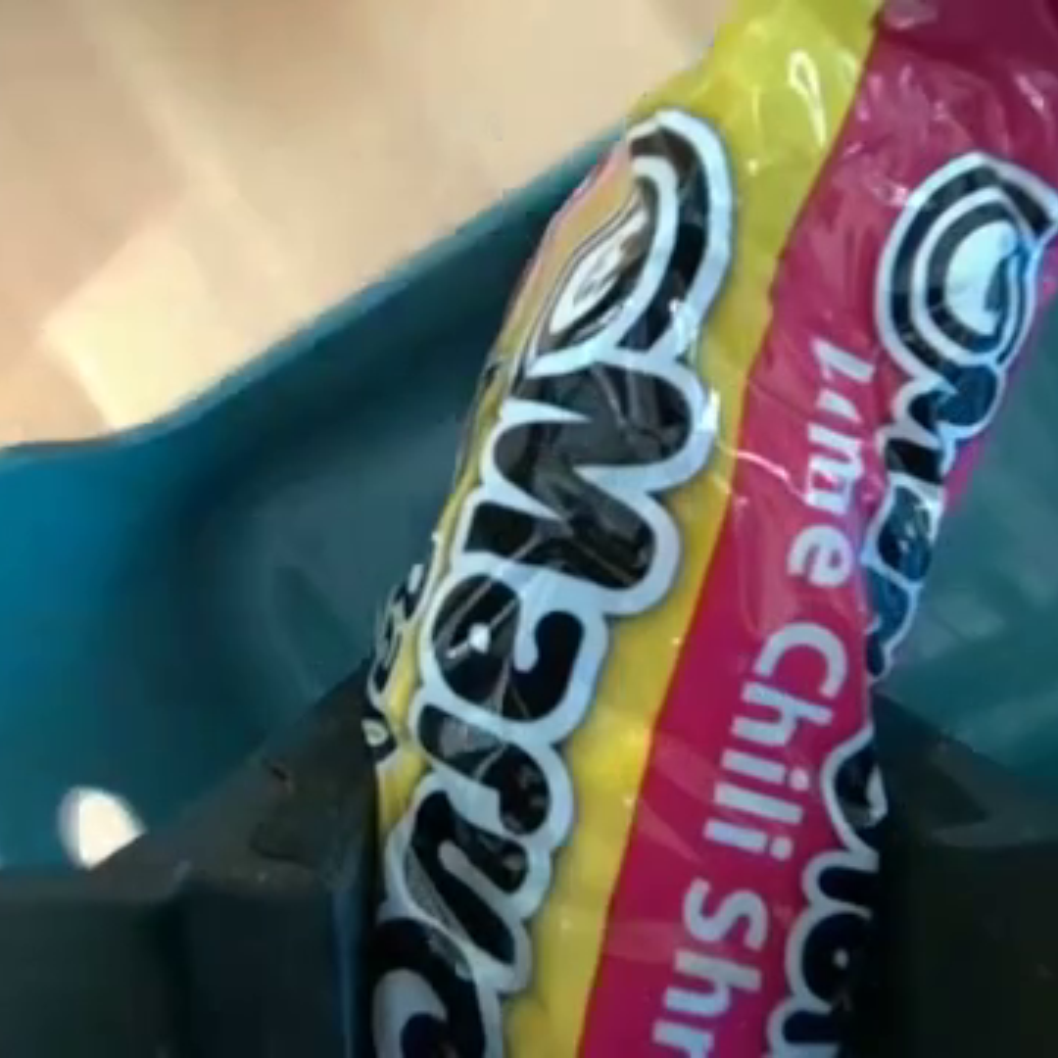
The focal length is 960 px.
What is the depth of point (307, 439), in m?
0.186
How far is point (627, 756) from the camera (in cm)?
6.3
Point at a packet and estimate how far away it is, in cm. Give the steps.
Location: (792, 277)
Opposite edges: (464, 450), (922, 581)
Size in pixels = sqrt((922 - 464)^2 + (581 - 450)^2) = 476 px
Real size ≈ 3.5 cm
Depth = focal length * real size / size in pixels = 960 * 3.5 / 476 = 7.1 cm
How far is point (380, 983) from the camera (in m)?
0.068
